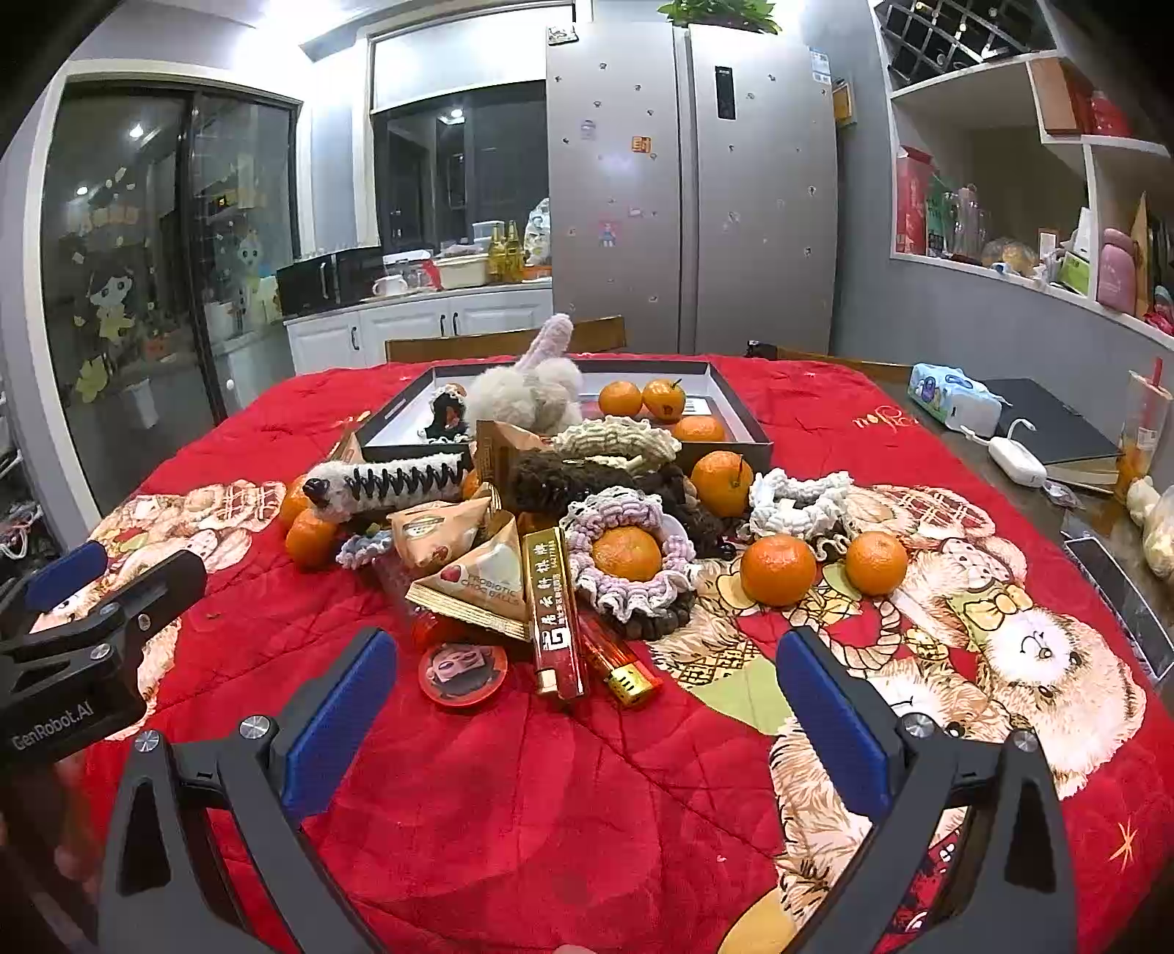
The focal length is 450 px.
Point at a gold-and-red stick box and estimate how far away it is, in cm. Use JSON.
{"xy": [555, 624], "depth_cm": 17.4}
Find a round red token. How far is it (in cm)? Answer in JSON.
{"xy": [461, 672], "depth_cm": 17.1}
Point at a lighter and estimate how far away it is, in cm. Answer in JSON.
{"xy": [621, 664], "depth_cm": 17.1}
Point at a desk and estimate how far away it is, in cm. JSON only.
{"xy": [587, 807], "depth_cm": 12.9}
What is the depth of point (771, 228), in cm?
109.4
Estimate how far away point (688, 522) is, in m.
0.24
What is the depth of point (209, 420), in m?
1.39
